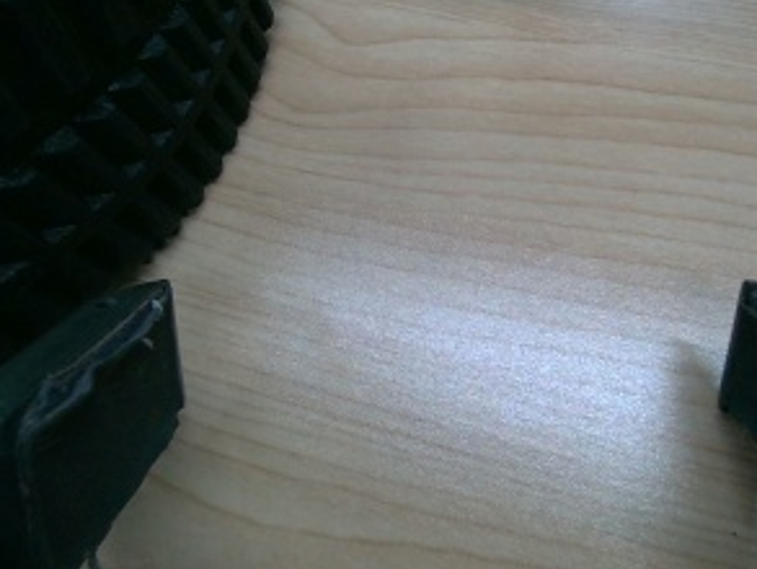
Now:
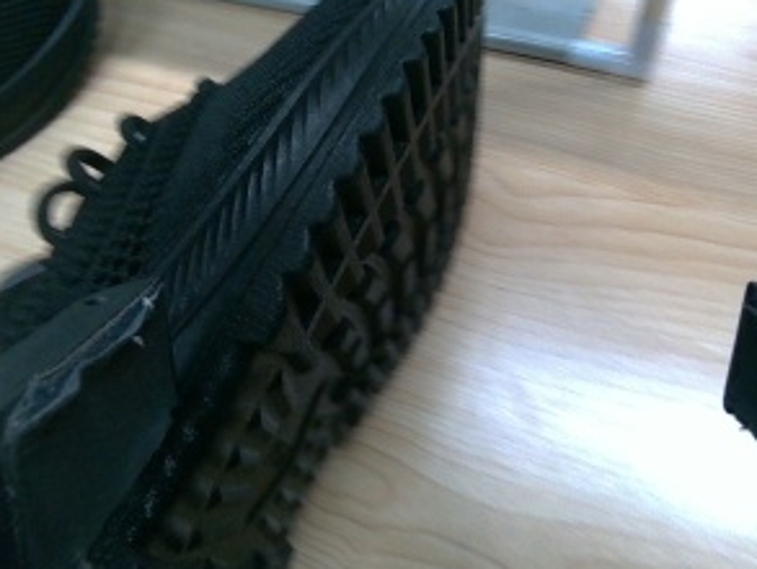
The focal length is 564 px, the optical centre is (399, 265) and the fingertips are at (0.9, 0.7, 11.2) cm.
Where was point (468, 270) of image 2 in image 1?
[265, 149]
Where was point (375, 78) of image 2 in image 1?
out of view
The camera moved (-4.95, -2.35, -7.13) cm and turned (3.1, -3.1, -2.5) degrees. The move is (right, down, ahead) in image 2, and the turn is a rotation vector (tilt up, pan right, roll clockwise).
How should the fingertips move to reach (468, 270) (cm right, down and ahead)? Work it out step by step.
In image 1: (265, 149)
Lens distortion: small
Without the rotation = (265, 149) rotated by (-3.1, 3.1, 2.5) degrees = (302, 177)
Shift in x = 302 - 468 = -166 px
Pixels from centre = 302 - 399 = -97 px
Depth = (focal length * move right - pixels from centre * move ahead) / shift = (564 * (-4.95) - (-97) * (-7.13)) / (-166) = (-2791.8 - 691.61) / (-166) = -3483.41 / (-166) = 21.0 cm
Right of the camera = (x - centre x) * depth / focal length = (468 - 399) * 21.0 / 564 = 2.6 cm
Down from the camera = (y - centre y) * depth / focal length = (270 - 265) * 21.0 / 564 = 0.2 cm
From the fingertips = (right, down, depth) - fingertips = (2.6, 0.2, 21.0) - (0.9, 0.7, 11.2) = (1.7, -0.5, 9.8) cm
Between the fingers? no
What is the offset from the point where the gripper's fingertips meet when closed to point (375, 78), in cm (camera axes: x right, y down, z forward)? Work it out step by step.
In image 1: out of view, so can't triangulate
Estimated depth ≈ 13.3 cm
Right of the camera = (x - centre x) * depth / focal length = (375 - 399) * 13.3 / 564 = -0.6 cm
Down from the camera = (y - centre y) * depth / focal length = (78 - 265) * 13.3 / 564 = -4.4 cm
From the fingertips = (right, down, depth) - fingertips = (-0.6, -4.4, 13.3) - (0.9, 0.7, 11.2) = (-1.5, -5.1, 2.1) cm
Between the fingers? no
